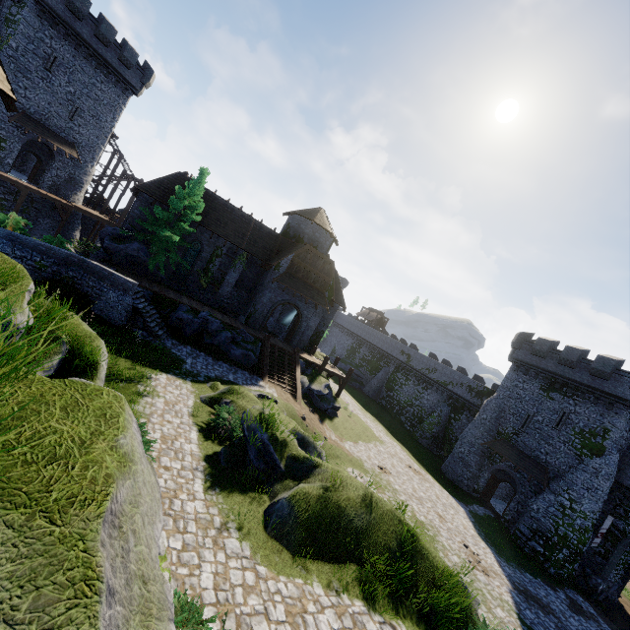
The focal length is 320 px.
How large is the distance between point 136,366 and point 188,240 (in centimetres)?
1574

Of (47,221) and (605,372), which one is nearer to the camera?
(605,372)

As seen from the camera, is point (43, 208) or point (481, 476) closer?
point (481, 476)

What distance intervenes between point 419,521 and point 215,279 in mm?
24466

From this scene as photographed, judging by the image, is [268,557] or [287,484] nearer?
[268,557]

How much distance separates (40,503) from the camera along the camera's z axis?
1489 mm

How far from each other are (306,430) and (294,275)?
1360 cm

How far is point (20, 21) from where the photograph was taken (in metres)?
25.9

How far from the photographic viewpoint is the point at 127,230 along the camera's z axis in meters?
23.1

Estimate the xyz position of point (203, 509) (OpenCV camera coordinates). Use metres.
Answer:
(-2.86, 4.97, 8.05)

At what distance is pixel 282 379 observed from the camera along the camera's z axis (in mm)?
25016

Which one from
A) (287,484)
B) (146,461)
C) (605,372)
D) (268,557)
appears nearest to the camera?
(146,461)

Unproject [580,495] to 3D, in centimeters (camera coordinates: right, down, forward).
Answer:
(2057, 1400, 2442)

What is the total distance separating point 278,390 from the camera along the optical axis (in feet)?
75.0

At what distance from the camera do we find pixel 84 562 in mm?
1349

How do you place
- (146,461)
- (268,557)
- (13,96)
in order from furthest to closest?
(13,96)
(268,557)
(146,461)

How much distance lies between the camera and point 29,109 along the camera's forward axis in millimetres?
28672

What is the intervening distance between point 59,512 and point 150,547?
33.8 inches

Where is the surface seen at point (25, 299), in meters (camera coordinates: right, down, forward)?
(-6.75, -0.36, 7.34)

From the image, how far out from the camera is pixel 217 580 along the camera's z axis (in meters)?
6.36

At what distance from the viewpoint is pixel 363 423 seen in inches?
1332

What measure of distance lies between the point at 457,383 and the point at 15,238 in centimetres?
4329

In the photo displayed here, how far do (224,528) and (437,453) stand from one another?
37774mm
